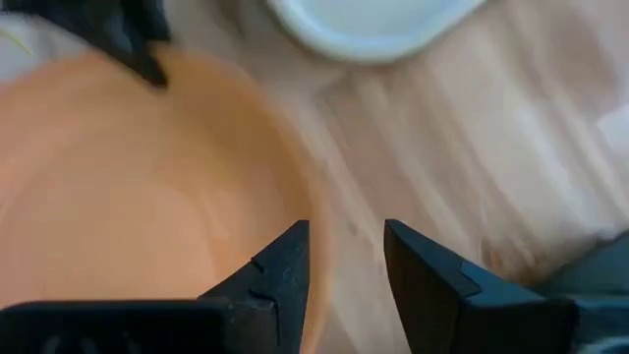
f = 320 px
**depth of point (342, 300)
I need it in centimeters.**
about 21.0 cm

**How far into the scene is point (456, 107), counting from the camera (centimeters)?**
about 21.6 cm

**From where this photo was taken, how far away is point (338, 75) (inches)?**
about 8.5 in

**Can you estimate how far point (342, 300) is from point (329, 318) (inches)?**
about 0.6 in

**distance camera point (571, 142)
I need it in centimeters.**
about 21.5 cm

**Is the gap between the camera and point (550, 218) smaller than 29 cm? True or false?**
true

